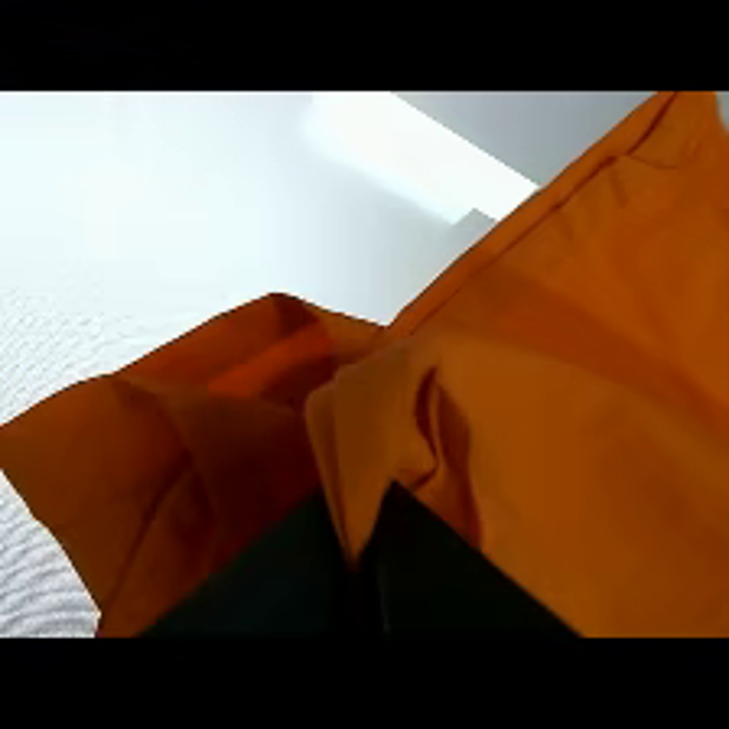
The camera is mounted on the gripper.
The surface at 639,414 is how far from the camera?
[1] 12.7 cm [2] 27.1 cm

2

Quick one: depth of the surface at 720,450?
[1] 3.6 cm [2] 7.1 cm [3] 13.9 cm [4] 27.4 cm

4

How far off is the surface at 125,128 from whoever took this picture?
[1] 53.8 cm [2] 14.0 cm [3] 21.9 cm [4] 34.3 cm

3

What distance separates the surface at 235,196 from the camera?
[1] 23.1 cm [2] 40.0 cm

1

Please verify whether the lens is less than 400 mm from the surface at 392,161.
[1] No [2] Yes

2

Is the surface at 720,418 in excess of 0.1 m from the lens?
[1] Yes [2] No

1

